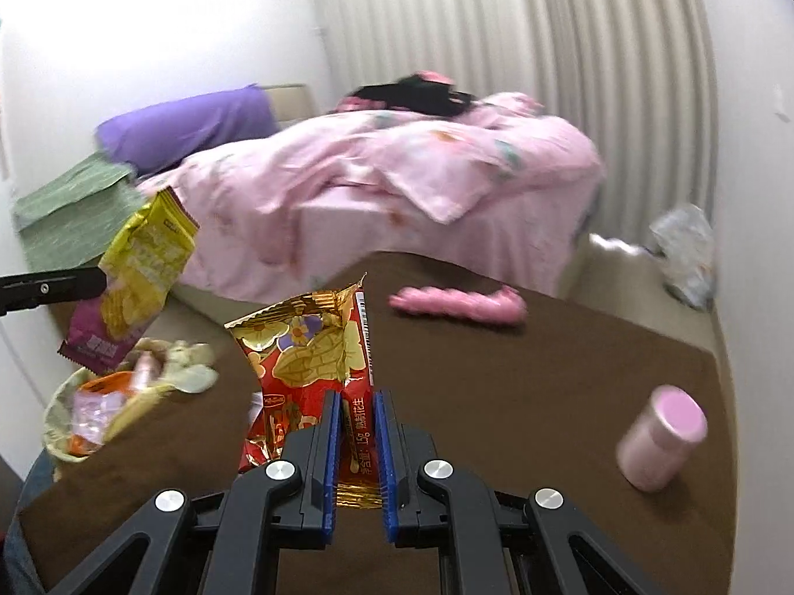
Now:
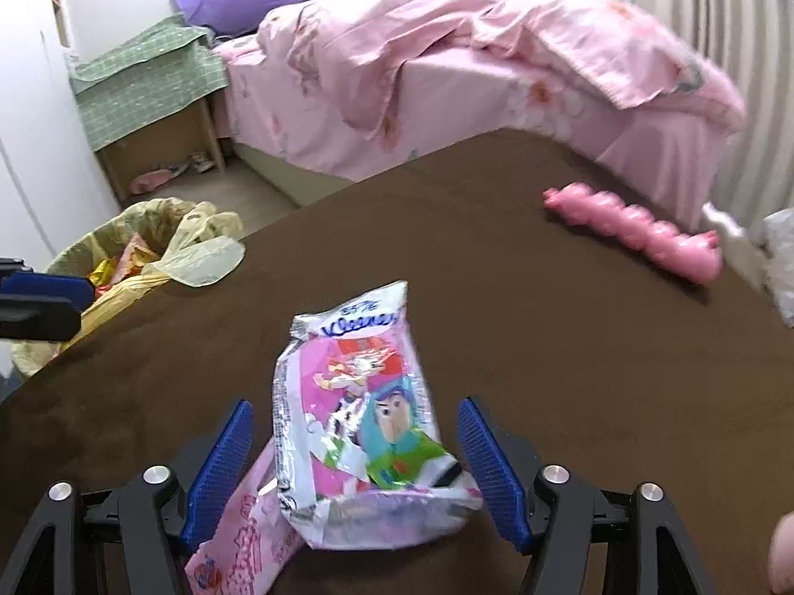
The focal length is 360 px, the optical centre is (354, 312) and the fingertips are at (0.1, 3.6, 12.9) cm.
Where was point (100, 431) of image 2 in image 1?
[155, 478]
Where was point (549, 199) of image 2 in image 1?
[395, 302]
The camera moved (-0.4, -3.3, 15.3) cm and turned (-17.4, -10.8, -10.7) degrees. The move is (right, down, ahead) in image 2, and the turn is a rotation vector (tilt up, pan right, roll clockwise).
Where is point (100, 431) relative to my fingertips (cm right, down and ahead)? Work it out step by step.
Same point in image 1: (155, 478)
Lens distortion: noticeable, but triangulation still works here
Without the rotation = (155, 478) rotated by (17.4, 10.8, 10.7) degrees = (233, 324)
Shift in x = 233 - 100 = 133 px
Pixels from centre = 233 - 354 = -121 px
Depth = (focal length * move right - pixels from centre * move ahead) / shift = (360 * (-0.4) - (-121) * 15.3) / 133 = (-144 - (-1851.3)) / 133 = 1707.3 / 133 = 12.8 cm
Right of the camera ~ -11.7 cm
Down from the camera ~ 5.5 cm
Offset = (right, down, depth) - fingertips = (-11.7, 5.5, 12.8) - (0.1, 3.6, 12.9) = (-11.8, 1.9, -0.1) cm
Would the fingertips close on that exact spot? no
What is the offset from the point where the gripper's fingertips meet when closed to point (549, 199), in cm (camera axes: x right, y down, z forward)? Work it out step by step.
Same point in image 1: (395, 302)
Lens distortion: too large to triangulate
Estimated depth ~ 21.5 cm
Right of the camera ~ 13.5 cm
Down from the camera ~ -7.9 cm
Offset = (right, down, depth) - fingertips = (13.5, -7.9, 21.5) - (0.1, 3.6, 12.9) = (13.4, -11.5, 8.6) cm
Would the fingertips close on that exact spot? no
